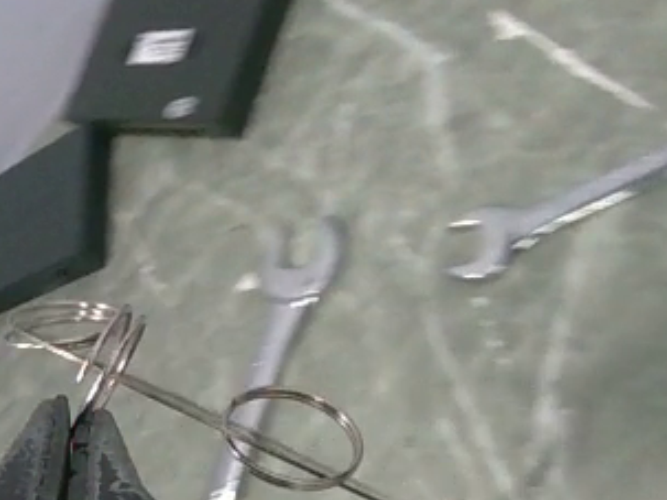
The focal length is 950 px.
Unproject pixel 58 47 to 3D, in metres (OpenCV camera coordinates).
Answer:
(-0.200, -0.149, 0.679)

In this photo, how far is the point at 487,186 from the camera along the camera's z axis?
0.45 metres

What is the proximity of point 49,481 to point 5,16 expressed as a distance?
0.61 metres

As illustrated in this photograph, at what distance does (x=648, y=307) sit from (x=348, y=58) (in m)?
0.22

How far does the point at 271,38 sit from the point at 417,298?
0.660 feet

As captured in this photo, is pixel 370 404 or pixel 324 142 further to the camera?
pixel 324 142

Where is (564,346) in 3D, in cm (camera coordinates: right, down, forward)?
(8.8, 3.9, 40.4)

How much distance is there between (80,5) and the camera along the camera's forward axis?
0.67 metres

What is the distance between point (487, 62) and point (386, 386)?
6.33 inches

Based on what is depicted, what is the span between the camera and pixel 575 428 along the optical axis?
38.8 centimetres

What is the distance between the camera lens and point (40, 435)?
12.1 centimetres

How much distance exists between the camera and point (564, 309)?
410 mm

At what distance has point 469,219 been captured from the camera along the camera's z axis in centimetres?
44.6

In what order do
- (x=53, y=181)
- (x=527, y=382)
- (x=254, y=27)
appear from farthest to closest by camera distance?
1. (x=53, y=181)
2. (x=254, y=27)
3. (x=527, y=382)

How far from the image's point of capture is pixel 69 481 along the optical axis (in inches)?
4.09

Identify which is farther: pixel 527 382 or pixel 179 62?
pixel 179 62

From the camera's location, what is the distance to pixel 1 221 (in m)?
0.64
